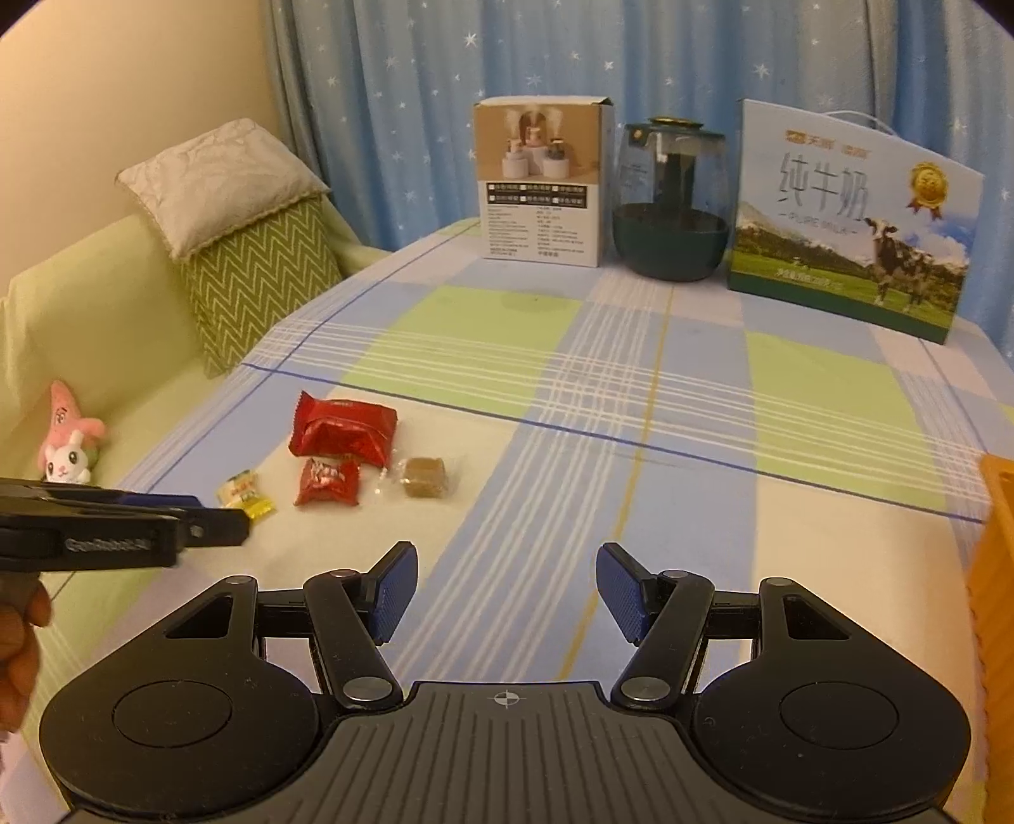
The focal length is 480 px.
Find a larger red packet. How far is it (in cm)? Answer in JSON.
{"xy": [342, 428], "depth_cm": 26.2}
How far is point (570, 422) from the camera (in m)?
0.292
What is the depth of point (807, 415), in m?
0.280
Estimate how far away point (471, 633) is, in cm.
19.3
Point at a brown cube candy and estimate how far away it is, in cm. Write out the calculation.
Location: (426, 476)
Endpoints: (400, 477), (447, 477)
Apparent span = 447 - 400 = 47 px
True span: about 2.6 cm
Distance = focal length * true span / apparent span = 480 * 2.6 / 47 = 26.6 cm
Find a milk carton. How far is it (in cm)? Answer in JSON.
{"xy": [850, 222], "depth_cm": 33.3}
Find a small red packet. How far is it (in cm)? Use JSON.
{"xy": [326, 481], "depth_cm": 24.8}
